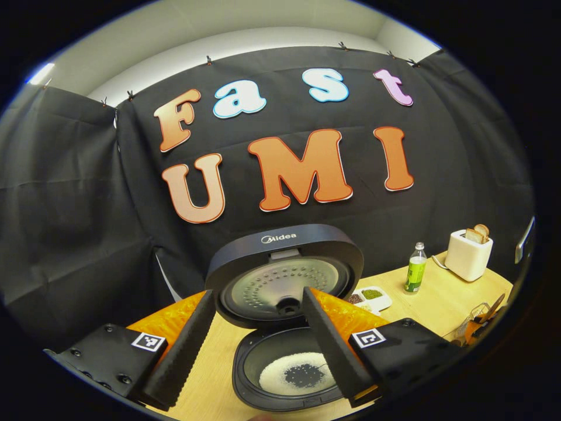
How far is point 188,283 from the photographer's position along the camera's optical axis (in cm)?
90.9

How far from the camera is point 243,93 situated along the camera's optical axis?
666 mm

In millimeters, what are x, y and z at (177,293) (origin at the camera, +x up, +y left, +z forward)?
(-572, 600, 898)

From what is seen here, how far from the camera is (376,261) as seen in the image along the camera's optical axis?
2.349ft

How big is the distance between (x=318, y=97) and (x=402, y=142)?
0.42m

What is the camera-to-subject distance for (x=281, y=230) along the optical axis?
0.705 feet

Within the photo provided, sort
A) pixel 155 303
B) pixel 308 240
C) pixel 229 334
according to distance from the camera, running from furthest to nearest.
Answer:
pixel 155 303 > pixel 229 334 > pixel 308 240

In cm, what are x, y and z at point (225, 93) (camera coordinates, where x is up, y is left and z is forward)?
(61.0, 22.7, 67.1)

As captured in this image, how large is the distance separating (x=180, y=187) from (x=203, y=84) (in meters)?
0.61

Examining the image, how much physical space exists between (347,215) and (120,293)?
3.360 feet

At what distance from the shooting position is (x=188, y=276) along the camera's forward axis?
0.90 meters

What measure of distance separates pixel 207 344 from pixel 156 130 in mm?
1096

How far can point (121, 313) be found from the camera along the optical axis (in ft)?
1.48

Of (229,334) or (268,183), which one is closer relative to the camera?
(229,334)

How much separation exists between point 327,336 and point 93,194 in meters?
0.93

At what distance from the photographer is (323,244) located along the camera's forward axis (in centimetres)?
20.0

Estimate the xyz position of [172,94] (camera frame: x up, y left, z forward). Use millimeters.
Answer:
(715, 541, 684)

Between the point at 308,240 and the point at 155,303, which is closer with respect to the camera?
the point at 308,240

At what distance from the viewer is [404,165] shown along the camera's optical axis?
2.135ft

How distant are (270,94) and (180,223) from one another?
811mm

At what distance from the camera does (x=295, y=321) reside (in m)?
0.30

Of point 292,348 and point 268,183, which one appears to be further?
point 268,183

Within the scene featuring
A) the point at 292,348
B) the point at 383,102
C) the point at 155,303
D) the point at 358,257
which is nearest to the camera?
the point at 358,257
